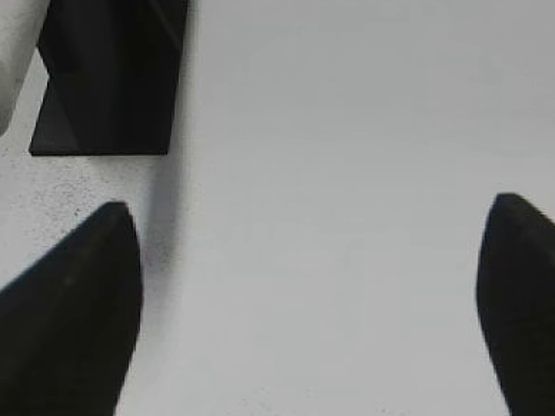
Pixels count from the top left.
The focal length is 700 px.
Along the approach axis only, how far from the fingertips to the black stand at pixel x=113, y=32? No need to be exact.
Around 0.28 metres.

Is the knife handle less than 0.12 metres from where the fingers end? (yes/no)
No.

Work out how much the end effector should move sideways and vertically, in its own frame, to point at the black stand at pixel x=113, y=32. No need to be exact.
0.11 metres left, 0.05 metres down.

